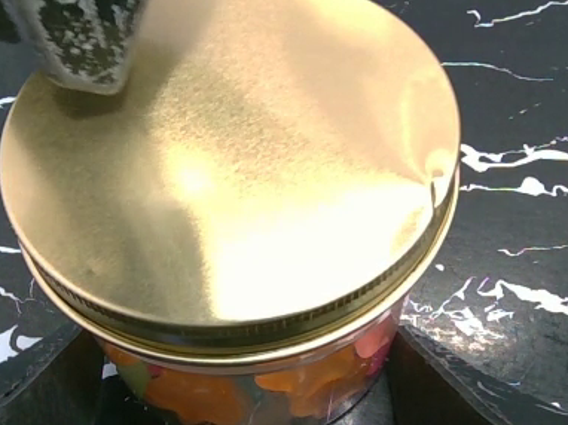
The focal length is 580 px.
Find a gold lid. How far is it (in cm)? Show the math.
Position in the image: (240, 202)
Edge pixels: (0, 163), (457, 163)
Apparent size = 457 − 0 = 457 px
Real size ≈ 7.7 cm
Distance from the camera = focal length × real size / apparent size = 580 × 7.7 / 457 = 9.8 cm
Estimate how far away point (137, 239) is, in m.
0.09
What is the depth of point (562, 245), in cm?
16.7
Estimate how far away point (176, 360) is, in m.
0.09
